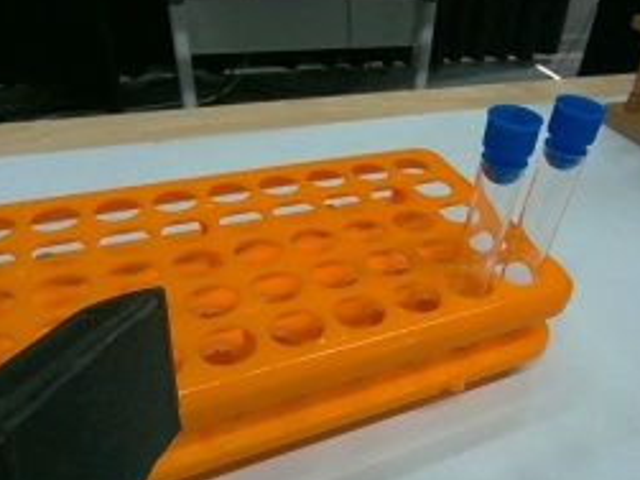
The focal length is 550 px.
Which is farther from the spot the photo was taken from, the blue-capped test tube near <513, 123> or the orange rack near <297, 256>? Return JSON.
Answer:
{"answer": "orange rack"}
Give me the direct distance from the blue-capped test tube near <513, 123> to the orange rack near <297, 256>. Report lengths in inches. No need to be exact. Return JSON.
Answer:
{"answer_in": 4}
